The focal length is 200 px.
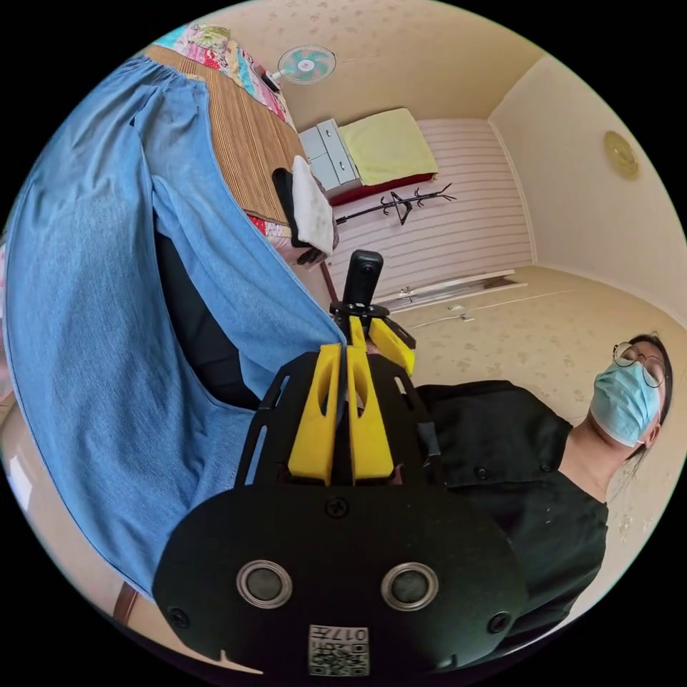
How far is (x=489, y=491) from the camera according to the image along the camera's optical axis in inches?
5.97

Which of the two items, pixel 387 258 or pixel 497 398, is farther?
pixel 387 258

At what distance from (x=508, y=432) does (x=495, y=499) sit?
0.104 metres

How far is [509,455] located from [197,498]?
34.8 centimetres

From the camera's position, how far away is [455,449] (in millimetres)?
217

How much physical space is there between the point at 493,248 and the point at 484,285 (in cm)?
96.5

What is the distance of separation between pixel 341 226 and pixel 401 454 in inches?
120.83

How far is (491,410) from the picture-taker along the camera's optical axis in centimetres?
24.8

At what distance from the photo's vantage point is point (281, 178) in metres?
0.635

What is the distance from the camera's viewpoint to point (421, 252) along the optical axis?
2494 millimetres

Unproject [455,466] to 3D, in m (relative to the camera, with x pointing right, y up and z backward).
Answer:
(0.129, -0.137, -0.197)

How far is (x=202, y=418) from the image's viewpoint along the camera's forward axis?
194 mm

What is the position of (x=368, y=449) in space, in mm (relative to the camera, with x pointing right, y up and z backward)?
(7, -35, -67)

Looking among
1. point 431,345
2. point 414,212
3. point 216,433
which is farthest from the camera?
point 414,212

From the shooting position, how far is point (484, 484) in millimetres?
162

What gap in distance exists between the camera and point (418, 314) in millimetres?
1753

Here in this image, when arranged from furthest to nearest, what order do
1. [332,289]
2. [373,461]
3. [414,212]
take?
1. [332,289]
2. [414,212]
3. [373,461]

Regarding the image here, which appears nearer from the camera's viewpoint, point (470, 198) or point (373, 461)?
point (373, 461)

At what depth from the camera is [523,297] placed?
1340mm

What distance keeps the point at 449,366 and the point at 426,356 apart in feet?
0.607

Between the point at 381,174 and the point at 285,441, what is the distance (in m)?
2.841

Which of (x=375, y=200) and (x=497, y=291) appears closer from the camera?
(x=497, y=291)

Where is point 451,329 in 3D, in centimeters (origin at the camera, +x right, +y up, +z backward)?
(72.5, 15.1, -129.6)
